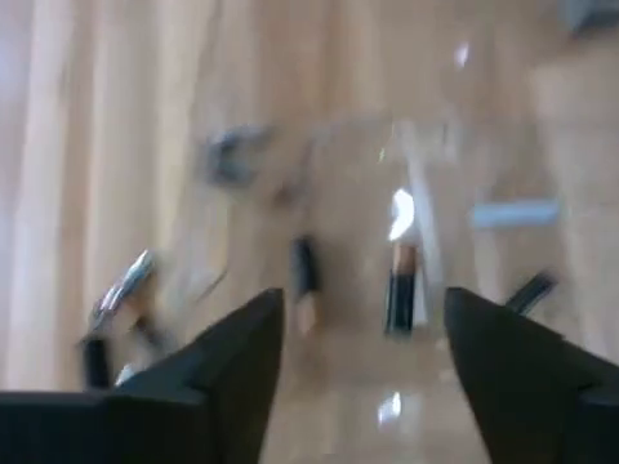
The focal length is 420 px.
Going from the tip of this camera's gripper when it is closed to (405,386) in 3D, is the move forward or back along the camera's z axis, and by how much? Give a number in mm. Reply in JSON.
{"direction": "forward", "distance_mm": 102}

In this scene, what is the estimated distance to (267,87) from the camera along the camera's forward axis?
0.831 feet

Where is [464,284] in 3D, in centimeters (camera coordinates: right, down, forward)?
(8.2, 2.8, 21.6)

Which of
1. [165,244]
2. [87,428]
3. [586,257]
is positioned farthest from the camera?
[165,244]

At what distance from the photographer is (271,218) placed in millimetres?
237

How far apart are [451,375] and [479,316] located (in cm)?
13.9

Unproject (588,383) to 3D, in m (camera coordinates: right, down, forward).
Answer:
(0.041, 0.022, 0.058)

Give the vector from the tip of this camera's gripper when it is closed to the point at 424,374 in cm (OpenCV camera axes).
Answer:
(4.3, 5.3, 10.1)

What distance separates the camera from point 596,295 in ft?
0.673

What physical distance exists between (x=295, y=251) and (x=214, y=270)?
47mm

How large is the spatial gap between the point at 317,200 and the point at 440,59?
11.1cm

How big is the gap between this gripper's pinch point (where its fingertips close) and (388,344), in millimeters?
116

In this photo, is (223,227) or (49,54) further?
(49,54)

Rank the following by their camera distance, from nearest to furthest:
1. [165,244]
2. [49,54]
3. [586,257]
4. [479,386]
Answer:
[479,386] → [586,257] → [165,244] → [49,54]

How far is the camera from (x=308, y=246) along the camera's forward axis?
228 mm

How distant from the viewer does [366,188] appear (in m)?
0.233

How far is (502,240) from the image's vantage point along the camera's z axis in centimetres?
21.7

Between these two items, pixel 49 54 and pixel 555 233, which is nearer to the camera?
pixel 555 233

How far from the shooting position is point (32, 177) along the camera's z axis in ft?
0.860

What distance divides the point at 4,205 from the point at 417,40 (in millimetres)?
268

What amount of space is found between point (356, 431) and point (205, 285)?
11.1 centimetres

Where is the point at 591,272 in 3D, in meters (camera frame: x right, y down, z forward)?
(0.147, 0.021, 0.208)

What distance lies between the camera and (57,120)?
0.878 feet

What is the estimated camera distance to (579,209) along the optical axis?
0.704 ft

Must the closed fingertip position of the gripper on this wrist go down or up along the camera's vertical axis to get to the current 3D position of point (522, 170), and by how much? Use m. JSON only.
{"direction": "up", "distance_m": 0.054}

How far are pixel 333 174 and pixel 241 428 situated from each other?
18.0cm

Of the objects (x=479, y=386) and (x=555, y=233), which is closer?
(x=479, y=386)
